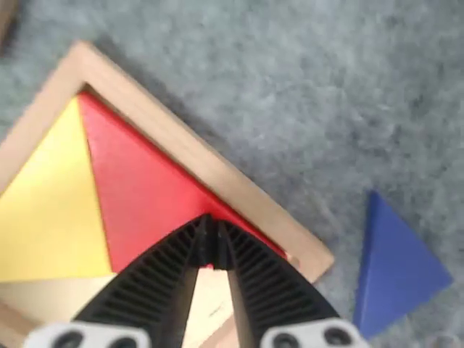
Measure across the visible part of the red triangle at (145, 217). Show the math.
Actual size ≈ 4.6 cm
Edges: (110, 261), (185, 170)
Size in pixels = sqrt((185 - 110)^2 + (261 - 170)^2) = 118 px
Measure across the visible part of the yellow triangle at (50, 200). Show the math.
Actual size ≈ 5.6 cm
Edges: (47, 134), (55, 277)
Size in pixels = sqrt((55 - 47)^2 + (277 - 134)^2) = 143 px
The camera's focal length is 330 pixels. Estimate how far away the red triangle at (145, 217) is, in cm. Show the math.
Depth = focal length * actual size / size in pixels = 330 * 4.6 / 118 = 12.9 cm
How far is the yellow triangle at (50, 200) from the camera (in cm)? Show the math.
Depth = focal length * actual size / size in pixels = 330 * 5.6 / 143 = 12.9 cm
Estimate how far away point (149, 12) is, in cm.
11.2
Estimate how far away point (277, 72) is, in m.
0.12
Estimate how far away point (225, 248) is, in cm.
11.4
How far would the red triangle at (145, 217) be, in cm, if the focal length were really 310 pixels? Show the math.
Depth = focal length * actual size / size in pixels = 310 * 4.6 / 118 = 12.1 cm
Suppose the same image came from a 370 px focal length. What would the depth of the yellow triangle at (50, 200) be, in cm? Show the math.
Depth = focal length * actual size / size in pixels = 370 * 5.6 / 143 = 14.5 cm
